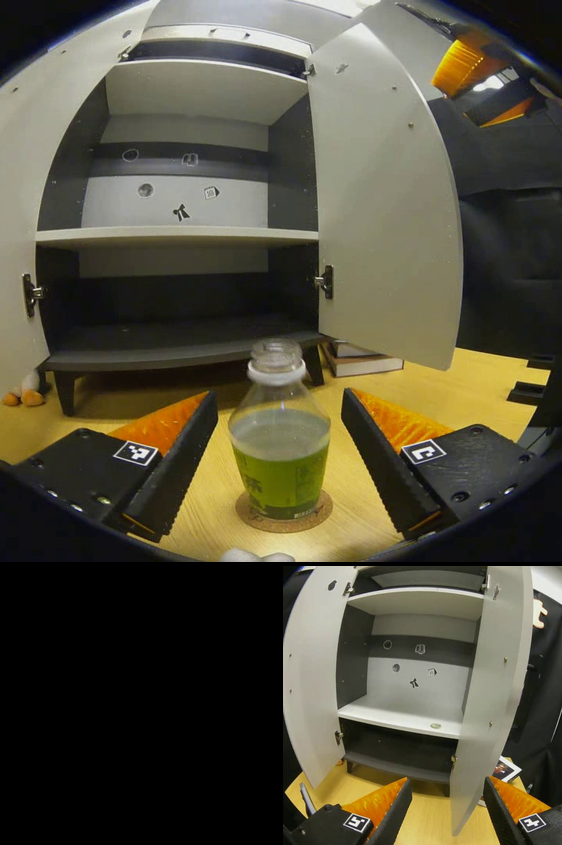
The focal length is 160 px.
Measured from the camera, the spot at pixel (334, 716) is 490 millimeters away.
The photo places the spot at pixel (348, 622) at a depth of 442 millimeters.
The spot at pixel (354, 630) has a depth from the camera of 499 millimeters.
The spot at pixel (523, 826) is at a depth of 46 millimeters.
